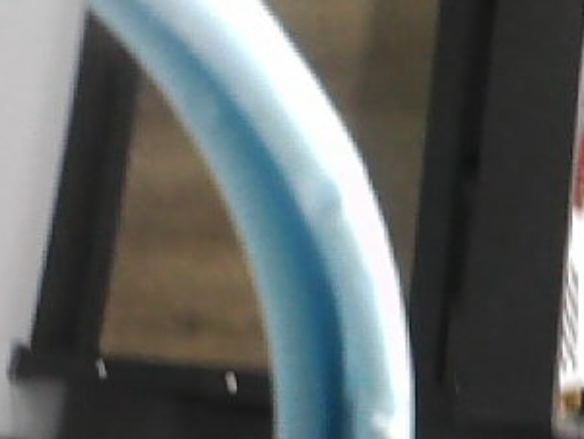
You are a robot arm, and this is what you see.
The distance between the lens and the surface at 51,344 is 1.32 metres.
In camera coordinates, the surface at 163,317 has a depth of 1.34 metres.
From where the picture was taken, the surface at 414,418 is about 0.95 metres away.
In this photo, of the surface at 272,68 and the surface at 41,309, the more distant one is the surface at 41,309.
